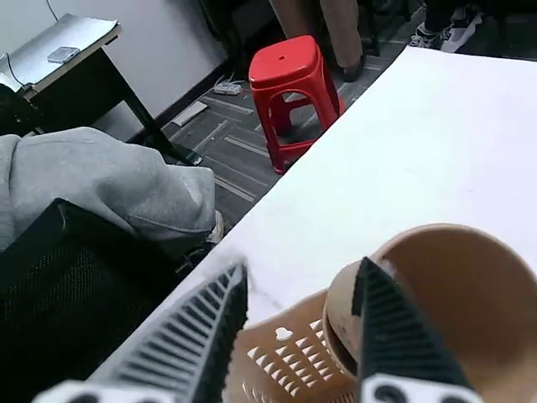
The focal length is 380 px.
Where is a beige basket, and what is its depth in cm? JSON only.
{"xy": [278, 369], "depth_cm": 29.0}
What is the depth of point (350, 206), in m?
0.475
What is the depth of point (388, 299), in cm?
10.8
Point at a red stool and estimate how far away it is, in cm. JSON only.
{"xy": [289, 76], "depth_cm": 127.0}
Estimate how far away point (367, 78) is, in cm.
177.0
